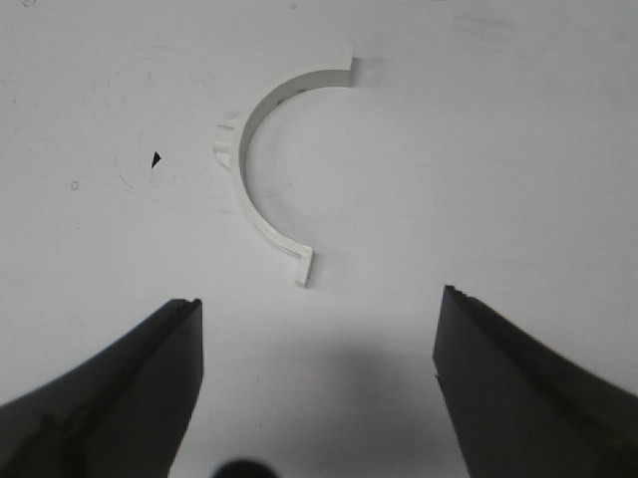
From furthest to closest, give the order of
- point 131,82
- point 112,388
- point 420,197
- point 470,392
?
point 131,82 > point 420,197 > point 470,392 > point 112,388

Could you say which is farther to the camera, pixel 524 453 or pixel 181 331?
pixel 181 331

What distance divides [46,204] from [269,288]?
14.5cm

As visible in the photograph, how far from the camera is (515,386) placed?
84 millimetres

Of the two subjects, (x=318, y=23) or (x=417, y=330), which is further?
(x=318, y=23)

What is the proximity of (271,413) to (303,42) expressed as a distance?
22.8 centimetres

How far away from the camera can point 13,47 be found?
12.85 inches

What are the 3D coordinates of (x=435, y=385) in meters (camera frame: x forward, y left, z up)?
(0.262, -0.062, -0.090)

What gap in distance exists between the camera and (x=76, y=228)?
29.2cm

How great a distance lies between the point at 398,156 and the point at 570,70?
12.3 centimetres

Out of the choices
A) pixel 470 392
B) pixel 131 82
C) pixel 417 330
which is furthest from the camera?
pixel 131 82

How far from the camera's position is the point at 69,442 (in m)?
0.07

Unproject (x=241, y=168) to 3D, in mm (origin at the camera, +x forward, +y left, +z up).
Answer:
(287, 46, 28)

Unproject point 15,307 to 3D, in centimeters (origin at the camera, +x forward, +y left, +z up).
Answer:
(28.1, 17.4, -5.2)

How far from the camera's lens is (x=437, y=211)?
0.946 ft

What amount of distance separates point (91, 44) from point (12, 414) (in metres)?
0.31

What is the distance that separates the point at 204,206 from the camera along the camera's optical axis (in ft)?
0.96

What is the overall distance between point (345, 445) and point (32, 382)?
0.569 ft

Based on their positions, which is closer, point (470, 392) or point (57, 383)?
point (57, 383)

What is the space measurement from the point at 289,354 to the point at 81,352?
0.12m

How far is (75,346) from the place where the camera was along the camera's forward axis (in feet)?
0.90

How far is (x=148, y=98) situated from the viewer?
1.027ft

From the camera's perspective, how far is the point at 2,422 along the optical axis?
65 millimetres
